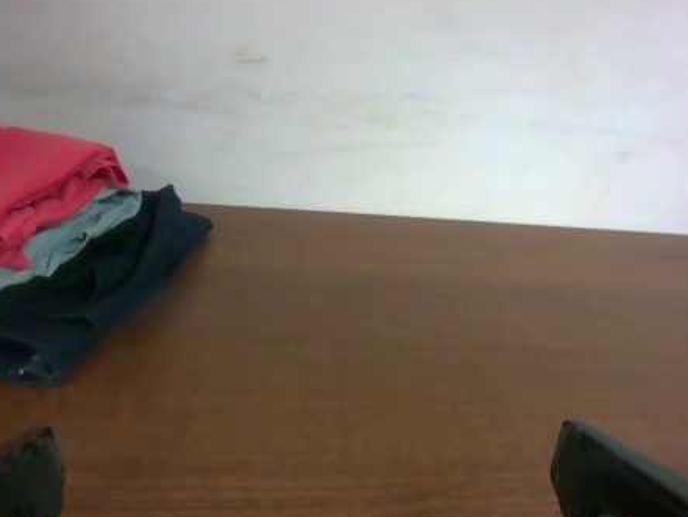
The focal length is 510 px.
[request] Moving sideways, through which edge could the wrinkled cloth seen at (x=24, y=345) leave the frame only after the longer trip: right or left?
[reply] right
[request] Because of the pale grey garment seen at (x=63, y=239), which side of the frame is the safe lane, right or left?
[reply] right
